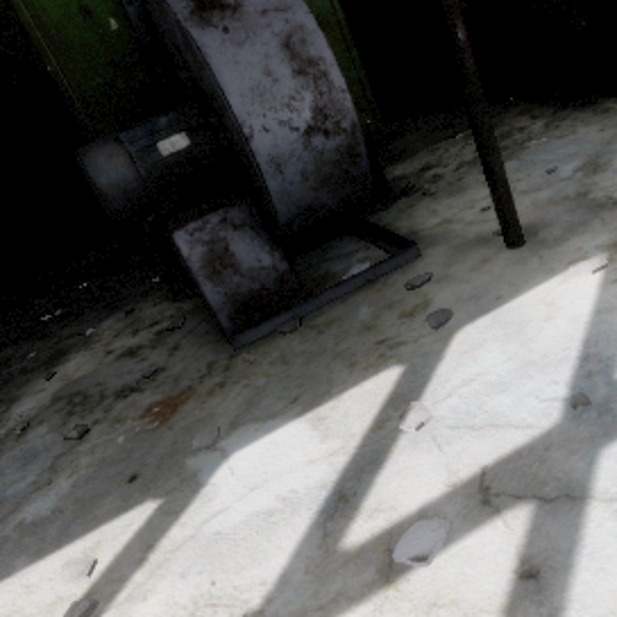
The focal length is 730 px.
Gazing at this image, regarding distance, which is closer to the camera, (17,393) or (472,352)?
(472,352)

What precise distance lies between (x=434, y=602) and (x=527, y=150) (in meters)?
4.59

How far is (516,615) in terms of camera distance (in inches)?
78.9

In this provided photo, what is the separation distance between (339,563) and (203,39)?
114 inches

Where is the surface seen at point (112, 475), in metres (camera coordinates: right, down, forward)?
(-0.96, 0.86, 3.85)

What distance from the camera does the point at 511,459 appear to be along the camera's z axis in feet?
8.62

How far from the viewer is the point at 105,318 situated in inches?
250

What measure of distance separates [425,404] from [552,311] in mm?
841

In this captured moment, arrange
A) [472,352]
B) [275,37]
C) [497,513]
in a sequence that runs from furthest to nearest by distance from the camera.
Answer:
1. [275,37]
2. [472,352]
3. [497,513]

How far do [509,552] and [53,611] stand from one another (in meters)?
1.88

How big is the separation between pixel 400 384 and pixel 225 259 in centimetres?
173

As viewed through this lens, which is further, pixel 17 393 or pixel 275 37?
pixel 17 393

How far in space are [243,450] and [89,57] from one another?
3.09 meters

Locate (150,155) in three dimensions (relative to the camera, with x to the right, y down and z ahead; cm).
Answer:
(-88, -88, 462)

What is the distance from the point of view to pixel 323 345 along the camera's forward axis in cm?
419

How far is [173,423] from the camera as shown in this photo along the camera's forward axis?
4.10 m

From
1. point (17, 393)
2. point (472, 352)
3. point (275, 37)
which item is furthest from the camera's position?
point (17, 393)

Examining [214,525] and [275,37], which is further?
[275,37]

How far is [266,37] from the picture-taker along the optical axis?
4.17 m

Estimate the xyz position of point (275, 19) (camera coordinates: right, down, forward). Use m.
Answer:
(-0.14, -1.56, 4.19)

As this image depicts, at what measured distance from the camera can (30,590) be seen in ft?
10.6

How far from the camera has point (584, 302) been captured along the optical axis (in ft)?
11.2

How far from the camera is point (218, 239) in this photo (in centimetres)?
474
